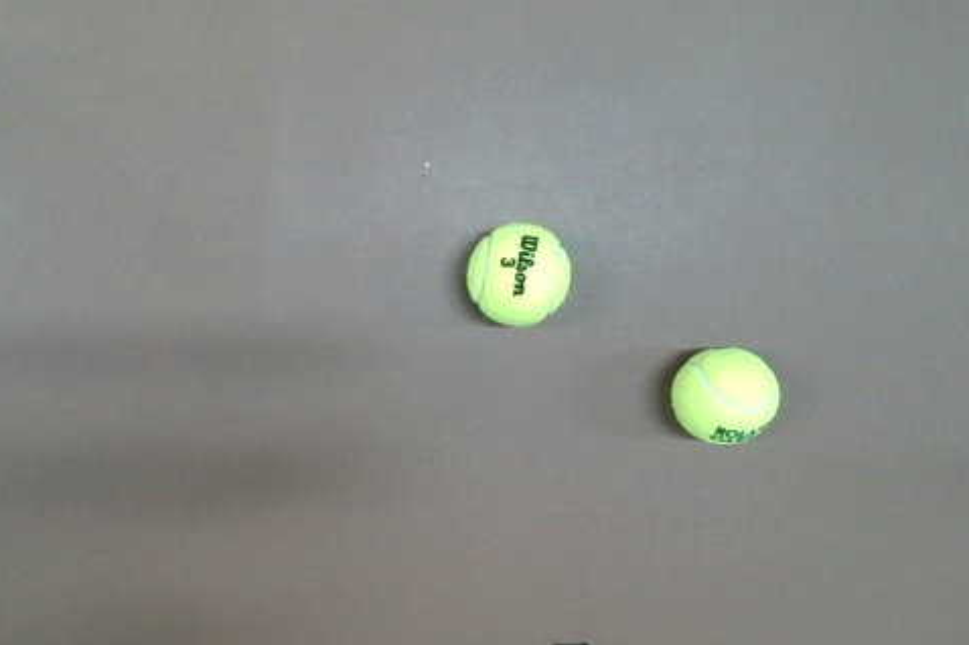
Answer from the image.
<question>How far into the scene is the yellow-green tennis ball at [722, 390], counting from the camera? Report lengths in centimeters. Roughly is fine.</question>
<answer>52 cm</answer>
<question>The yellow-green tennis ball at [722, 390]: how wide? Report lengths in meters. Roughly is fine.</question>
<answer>0.07 m</answer>
